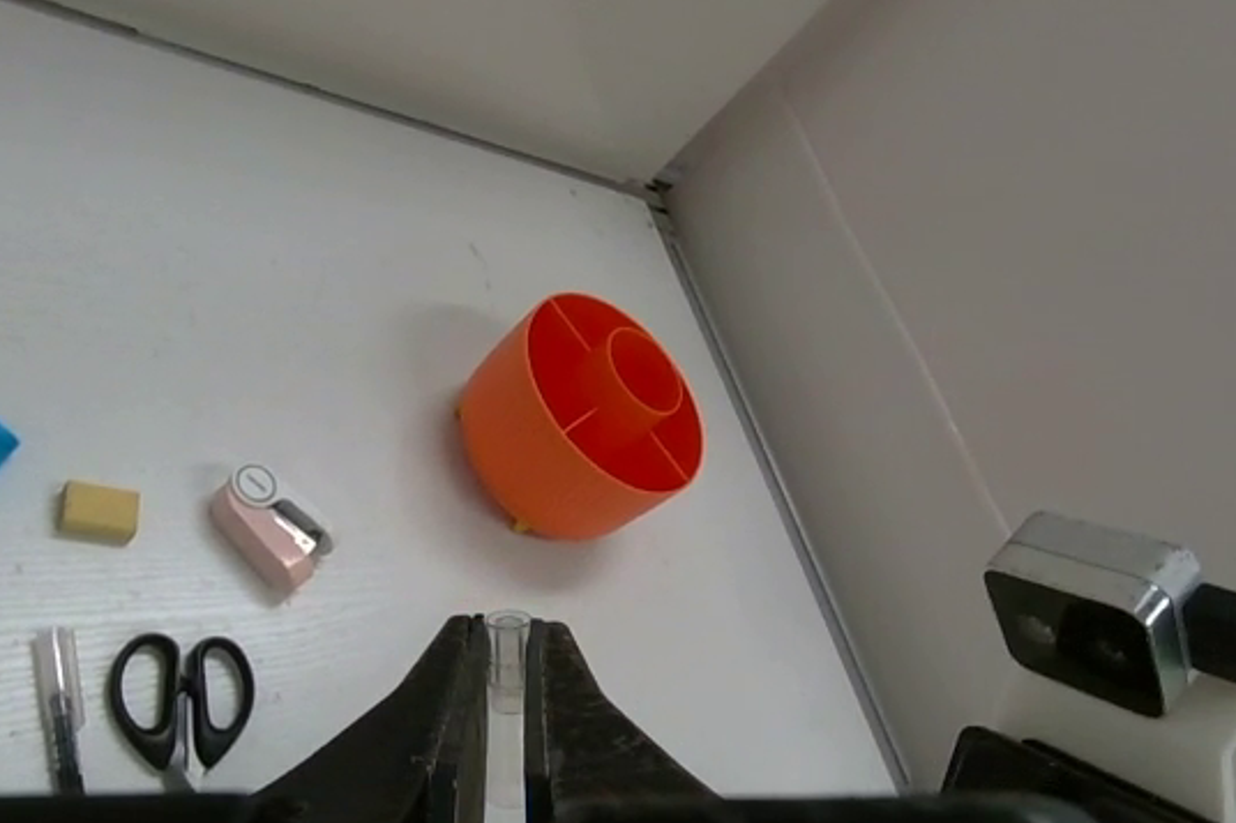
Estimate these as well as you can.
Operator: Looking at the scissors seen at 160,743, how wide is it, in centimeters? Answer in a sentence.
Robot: The true width of the scissors seen at 160,743 is 6.6 cm.
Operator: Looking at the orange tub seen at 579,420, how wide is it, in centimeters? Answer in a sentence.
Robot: The true width of the orange tub seen at 579,420 is 14.3 cm.
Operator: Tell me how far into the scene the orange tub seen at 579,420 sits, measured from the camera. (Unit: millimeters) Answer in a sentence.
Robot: The z-distance from the camera to the orange tub seen at 579,420 is 536 mm.
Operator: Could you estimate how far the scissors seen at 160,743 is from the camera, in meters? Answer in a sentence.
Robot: The scissors seen at 160,743 sits 0.398 m from the camera.
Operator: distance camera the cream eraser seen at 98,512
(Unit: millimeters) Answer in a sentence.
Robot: The distance from the camera to the cream eraser seen at 98,512 is 417 mm.
